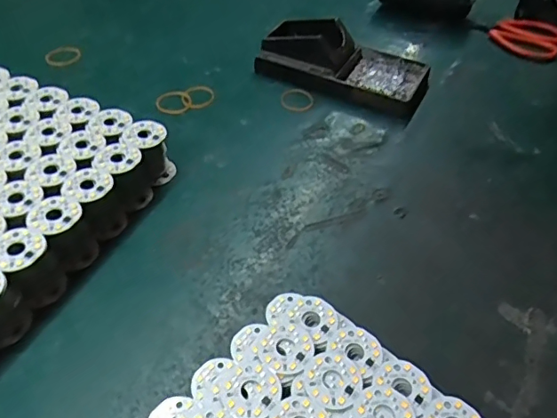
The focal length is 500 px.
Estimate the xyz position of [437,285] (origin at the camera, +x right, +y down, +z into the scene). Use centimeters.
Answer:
(10.7, 5.2, 33.6)

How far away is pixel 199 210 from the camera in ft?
1.22

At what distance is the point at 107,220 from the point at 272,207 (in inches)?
4.63

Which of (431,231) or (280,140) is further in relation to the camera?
(280,140)

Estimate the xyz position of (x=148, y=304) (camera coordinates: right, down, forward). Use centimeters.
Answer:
(-8.1, 6.0, 31.4)

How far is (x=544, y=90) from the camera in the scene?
525mm

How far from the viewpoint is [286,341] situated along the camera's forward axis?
0.28 metres

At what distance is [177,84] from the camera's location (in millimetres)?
482

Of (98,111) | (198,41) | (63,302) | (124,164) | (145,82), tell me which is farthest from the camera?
(198,41)

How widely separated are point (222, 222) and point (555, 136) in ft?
1.06

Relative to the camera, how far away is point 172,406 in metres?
0.27

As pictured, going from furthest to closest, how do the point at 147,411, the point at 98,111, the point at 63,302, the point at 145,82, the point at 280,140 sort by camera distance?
the point at 145,82 > the point at 280,140 > the point at 98,111 > the point at 63,302 > the point at 147,411

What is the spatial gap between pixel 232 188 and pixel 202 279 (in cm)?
8.8

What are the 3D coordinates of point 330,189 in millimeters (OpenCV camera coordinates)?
(41, -15, 394)

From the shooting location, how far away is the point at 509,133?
0.45 m

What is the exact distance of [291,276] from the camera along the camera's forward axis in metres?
0.34

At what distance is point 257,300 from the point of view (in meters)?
0.32

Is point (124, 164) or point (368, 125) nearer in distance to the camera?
point (124, 164)

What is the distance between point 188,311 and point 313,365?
0.288 feet

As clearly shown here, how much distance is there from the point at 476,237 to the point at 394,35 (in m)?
0.30

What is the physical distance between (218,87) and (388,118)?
0.542ft

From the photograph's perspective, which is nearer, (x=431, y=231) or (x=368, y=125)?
(x=431, y=231)

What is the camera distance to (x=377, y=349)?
28.1 centimetres
